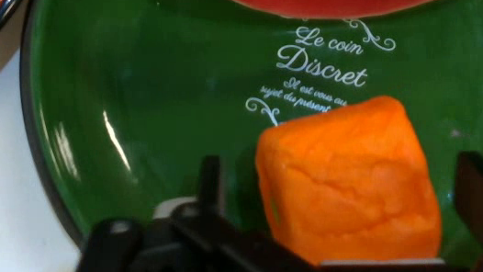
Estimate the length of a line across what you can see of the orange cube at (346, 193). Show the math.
Actual span ~ 6.0 cm
Edge pixels: (265, 215), (428, 171)
Apparent span = sqrt((428 - 265)**2 + (215 - 171)**2) = 169 px
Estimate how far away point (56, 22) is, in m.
0.212
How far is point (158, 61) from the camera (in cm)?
23.3
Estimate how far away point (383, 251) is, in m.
0.169
